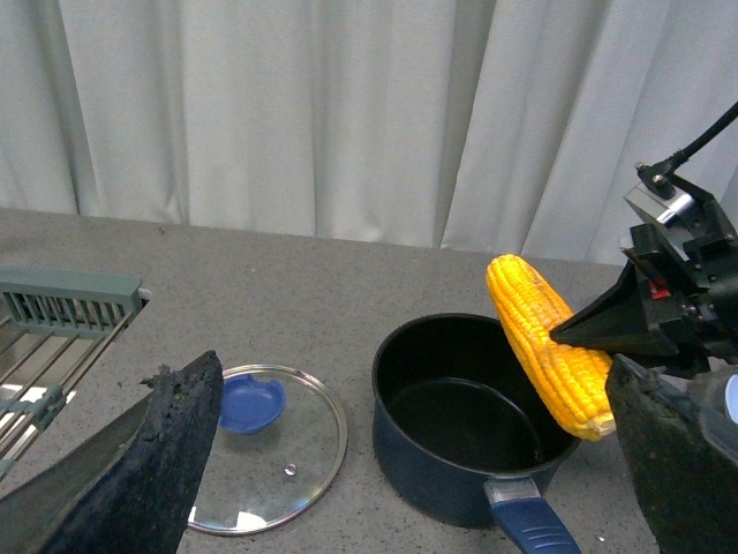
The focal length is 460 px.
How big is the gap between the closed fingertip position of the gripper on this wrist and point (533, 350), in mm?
224

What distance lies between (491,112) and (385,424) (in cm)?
42.8

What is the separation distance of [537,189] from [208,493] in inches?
22.32

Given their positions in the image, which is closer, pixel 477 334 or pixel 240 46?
pixel 477 334

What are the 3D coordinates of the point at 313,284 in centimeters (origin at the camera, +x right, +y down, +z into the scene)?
(-7.5, 0.0, 62.3)

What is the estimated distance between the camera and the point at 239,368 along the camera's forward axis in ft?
1.541

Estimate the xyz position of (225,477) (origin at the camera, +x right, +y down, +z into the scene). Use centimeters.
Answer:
(-11.8, 15.8, 37.6)

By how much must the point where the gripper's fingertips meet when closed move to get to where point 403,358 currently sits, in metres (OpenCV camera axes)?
(0.022, 0.050, 0.326)

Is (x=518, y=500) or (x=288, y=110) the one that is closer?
(x=518, y=500)

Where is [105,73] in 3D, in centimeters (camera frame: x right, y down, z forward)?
(-35.1, -28.2, 60.8)

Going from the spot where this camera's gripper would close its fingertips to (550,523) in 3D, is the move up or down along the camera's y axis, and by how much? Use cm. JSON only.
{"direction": "down", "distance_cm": 12.4}

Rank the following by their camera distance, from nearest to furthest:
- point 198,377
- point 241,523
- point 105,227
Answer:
point 198,377 < point 241,523 < point 105,227

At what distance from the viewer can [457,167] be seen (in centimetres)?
65.2

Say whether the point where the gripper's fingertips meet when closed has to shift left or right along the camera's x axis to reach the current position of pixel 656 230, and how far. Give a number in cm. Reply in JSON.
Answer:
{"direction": "right", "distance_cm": 13.7}

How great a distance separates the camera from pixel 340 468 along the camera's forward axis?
0.391 m

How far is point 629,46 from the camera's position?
53.7cm

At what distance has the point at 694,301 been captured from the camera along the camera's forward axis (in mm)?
233

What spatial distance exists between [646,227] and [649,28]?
43.8cm

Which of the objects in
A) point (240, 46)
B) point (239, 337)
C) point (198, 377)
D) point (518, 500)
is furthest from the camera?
point (240, 46)

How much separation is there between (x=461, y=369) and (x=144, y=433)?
0.415 metres

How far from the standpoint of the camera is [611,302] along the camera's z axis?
0.273m

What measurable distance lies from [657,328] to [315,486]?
276 mm

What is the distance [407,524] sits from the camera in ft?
1.157

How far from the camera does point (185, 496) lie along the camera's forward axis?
0.083 meters

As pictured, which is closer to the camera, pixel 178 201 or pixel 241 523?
pixel 241 523

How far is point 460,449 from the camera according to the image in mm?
405

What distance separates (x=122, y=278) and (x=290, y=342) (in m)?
0.257
